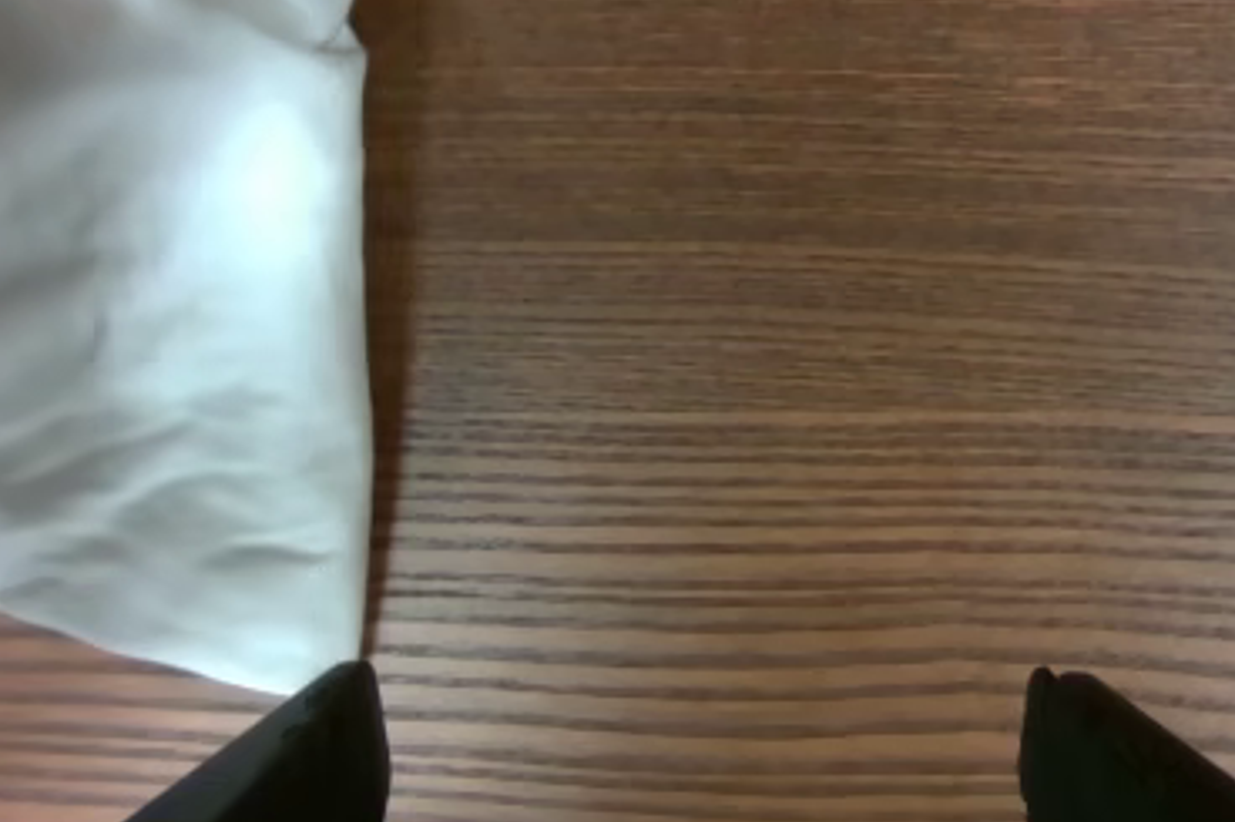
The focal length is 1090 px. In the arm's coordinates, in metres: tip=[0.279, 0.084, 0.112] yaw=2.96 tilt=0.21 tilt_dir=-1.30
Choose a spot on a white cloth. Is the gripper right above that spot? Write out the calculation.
White cloth: at (18, 58)
Spot straight below the gripper: (789, 348)
Gap right in the picture ≈ -0.156 m
Gap up in the picture ≈ 0.055 m
Picture right, in the arm's axes = (cos(yaw), sin(yaw)) = (cos(2.96), sin(2.96)) = (-0.984, 0.181)
Picture up, in the arm's axes = (-sin(yaw), cos(yaw)) = (-0.181, -0.984)
Move = gap right × picture right + gap up × picture up = -0.156 × (-0.984, 0.181) + 0.055 × (-0.181, -0.984) = (0.144, -0.082) m
Goal = tip + move = (0.279, 0.084) + (0.144, -0.082) = (0.423, 0.002) m
Distance to move = √(0.144² + (-0.082)²) = 0.166 m
Lined up (within 0.02 m)? 0.166 ≥ 0.02, so no
